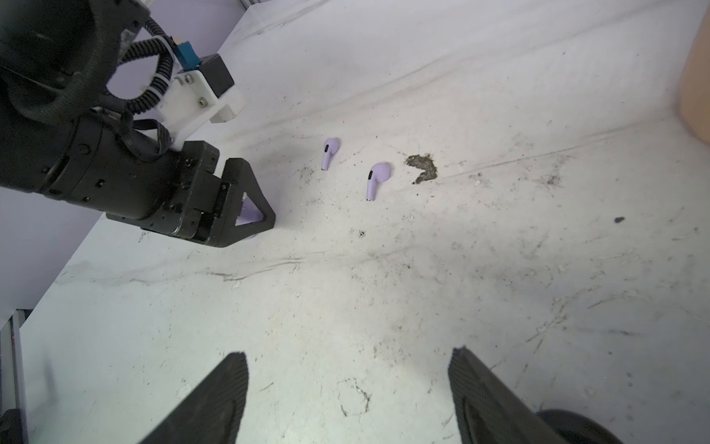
Looking at this photo, what's the depth of the spot at [512, 352]? approx. 15.7 cm
If you measured from the camera, would the spot at [215, 353] or the spot at [148, 144] be closer? the spot at [148, 144]
How far is it from the spot at [53, 57] over to the spot at [148, 144]? approx. 6.6 cm
